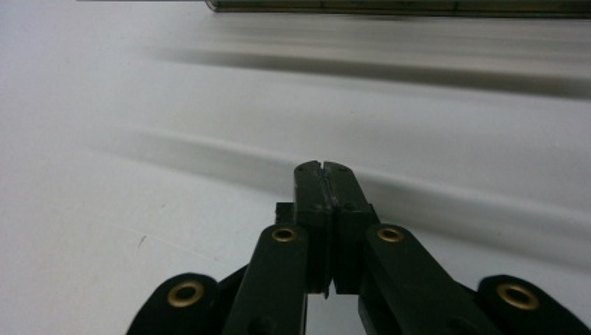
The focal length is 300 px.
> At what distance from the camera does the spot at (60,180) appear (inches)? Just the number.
7.1
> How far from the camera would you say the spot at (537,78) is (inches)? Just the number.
5.2
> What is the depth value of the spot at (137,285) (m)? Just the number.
0.140
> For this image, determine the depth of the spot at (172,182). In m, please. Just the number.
0.159
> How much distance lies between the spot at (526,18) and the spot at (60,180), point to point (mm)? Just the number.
267
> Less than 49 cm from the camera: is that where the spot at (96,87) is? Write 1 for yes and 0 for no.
1
